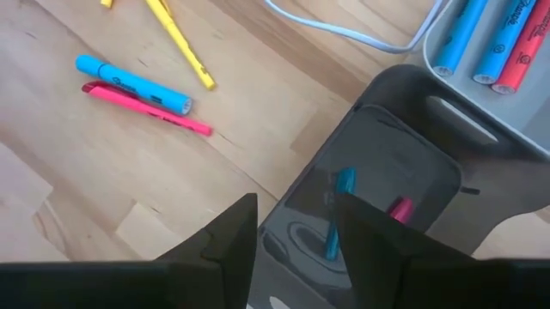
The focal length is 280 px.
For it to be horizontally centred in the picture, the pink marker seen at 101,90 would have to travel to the right.
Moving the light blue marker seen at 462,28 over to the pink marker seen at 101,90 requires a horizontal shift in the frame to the left.
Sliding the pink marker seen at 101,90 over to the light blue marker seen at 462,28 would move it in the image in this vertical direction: up.
